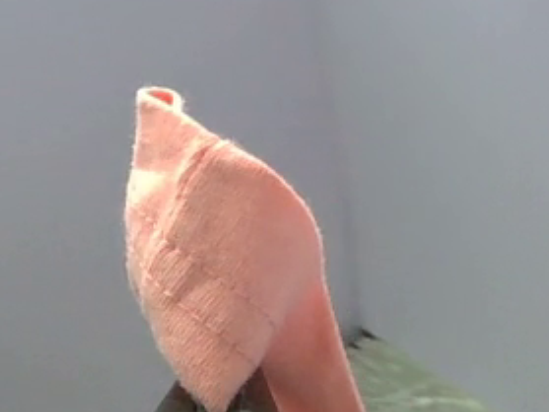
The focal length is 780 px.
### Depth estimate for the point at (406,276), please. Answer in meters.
1.001 m.

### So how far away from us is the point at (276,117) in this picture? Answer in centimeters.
94.2 cm.

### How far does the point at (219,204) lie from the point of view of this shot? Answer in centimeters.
12.3 cm.

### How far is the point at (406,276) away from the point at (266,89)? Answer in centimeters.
29.9 cm.

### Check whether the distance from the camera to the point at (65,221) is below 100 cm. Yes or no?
Yes.

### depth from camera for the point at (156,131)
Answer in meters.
0.130 m.

